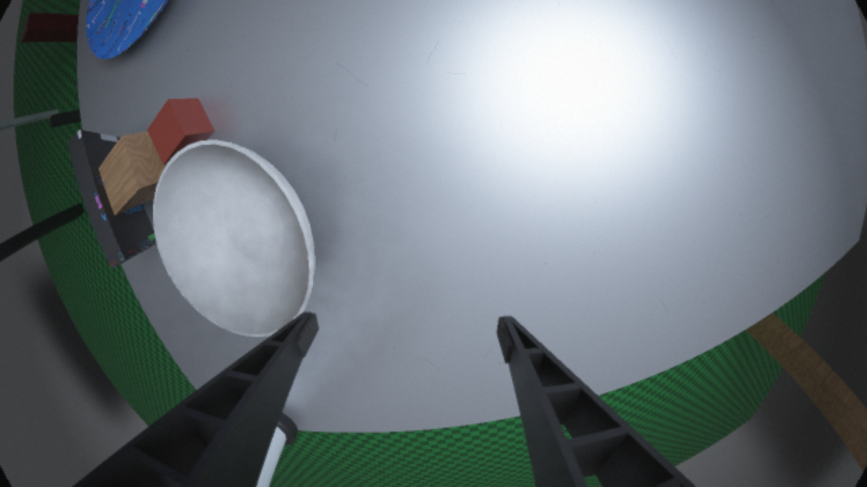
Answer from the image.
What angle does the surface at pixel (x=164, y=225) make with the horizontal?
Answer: 72 deg
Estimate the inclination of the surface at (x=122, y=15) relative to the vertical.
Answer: 90 deg
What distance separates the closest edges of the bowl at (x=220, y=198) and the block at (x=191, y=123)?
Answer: 0.6 in
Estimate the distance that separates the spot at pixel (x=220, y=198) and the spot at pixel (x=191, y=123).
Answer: 2.9 in
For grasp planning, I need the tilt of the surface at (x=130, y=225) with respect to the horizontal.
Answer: 63 deg
